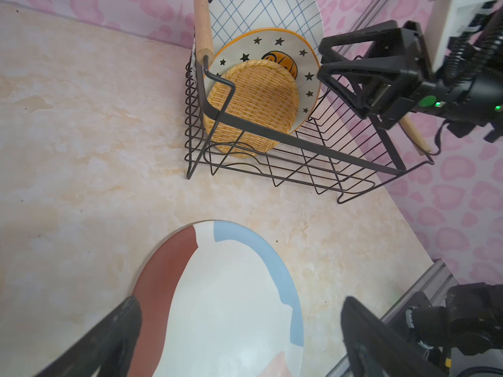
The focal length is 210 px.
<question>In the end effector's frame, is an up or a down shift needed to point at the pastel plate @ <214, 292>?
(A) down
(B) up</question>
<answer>(A) down</answer>
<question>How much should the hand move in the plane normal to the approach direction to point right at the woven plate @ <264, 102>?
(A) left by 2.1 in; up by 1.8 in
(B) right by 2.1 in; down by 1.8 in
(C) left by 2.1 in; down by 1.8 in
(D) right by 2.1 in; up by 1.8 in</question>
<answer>(D) right by 2.1 in; up by 1.8 in</answer>
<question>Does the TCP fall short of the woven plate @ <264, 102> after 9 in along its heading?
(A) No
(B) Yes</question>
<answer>(B) Yes</answer>
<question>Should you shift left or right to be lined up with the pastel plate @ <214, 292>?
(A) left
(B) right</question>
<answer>(A) left</answer>
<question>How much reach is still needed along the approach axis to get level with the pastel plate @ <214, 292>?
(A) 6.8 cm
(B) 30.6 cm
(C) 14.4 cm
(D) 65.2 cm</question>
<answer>(C) 14.4 cm</answer>
